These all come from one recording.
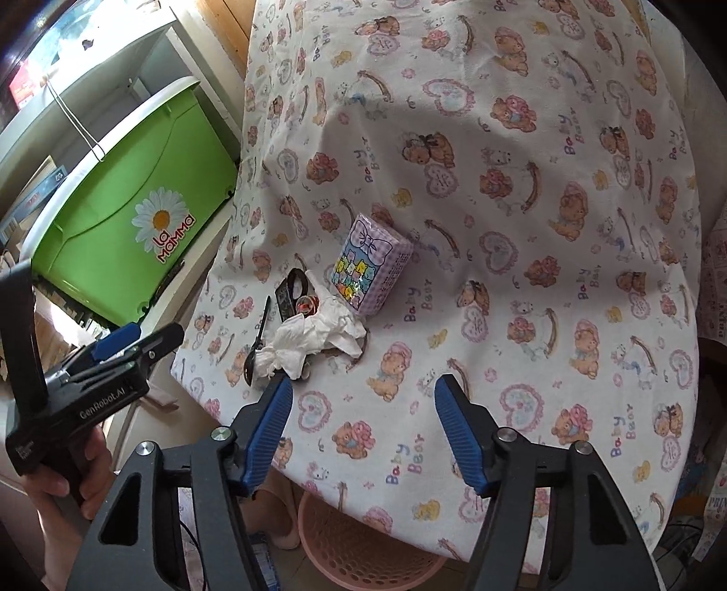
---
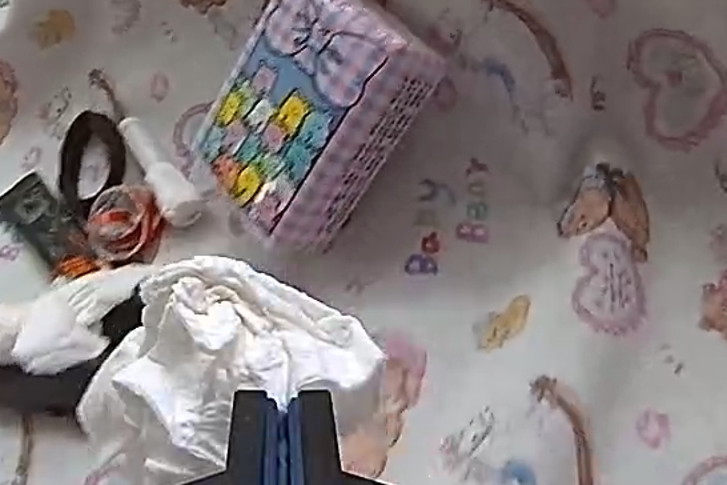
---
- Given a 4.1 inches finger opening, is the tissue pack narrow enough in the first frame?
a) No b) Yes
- b
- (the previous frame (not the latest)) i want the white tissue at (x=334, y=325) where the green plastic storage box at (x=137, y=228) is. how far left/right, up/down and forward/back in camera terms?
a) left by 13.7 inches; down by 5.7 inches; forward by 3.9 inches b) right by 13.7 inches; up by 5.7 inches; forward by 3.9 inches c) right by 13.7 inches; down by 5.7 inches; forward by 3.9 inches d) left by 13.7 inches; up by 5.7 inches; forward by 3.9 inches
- d
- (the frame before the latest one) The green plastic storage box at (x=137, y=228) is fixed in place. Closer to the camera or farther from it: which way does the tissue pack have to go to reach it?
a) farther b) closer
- a
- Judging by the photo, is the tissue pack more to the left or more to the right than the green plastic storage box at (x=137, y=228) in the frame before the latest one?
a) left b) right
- b
